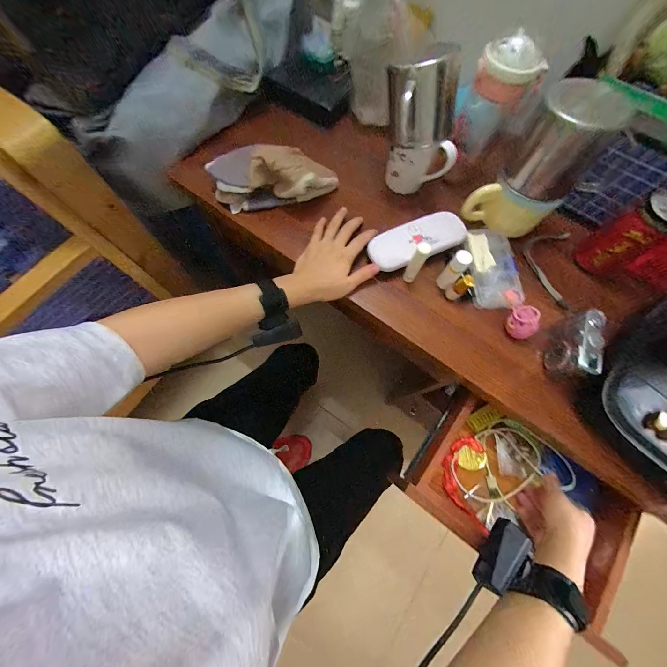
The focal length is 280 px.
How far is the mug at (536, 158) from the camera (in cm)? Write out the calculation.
Opposite edges: (608, 84), (486, 227)
Actual span ≈ 25.1 cm
Apparent span = sqrt((608 - 486)^2 + (227 - 84)^2) = 188 px
Depth = focal length * actual span / apparent span = 280 * 25.1 / 188 = 37.4 cm
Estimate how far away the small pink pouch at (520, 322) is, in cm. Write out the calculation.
Opposite edges: (504, 324), (539, 324)
Actual span ≈ 5.0 cm
Apparent span = 539 - 504 = 35 px
Depth = focal length * actual span / apparent span = 280 * 5.0 / 35 = 40.0 cm
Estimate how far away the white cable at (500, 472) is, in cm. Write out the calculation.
Opposite edges: (446, 494), (544, 443)
Actual span ≈ 17.7 cm
Apparent span = sqrt((544 - 446)^2 + (494 - 443)^2) = 110 px
Depth = focal length * actual span / apparent span = 280 * 17.7 / 110 = 45.1 cm
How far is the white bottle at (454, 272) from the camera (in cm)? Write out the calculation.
Opposite edges: (468, 251), (440, 289)
Actual span ≈ 6.7 cm
Apparent span = sqrt((468 - 440)^2 + (289 - 251)^2) = 47 px
Depth = focal length * actual span / apparent span = 280 * 6.7 / 47 = 39.9 cm
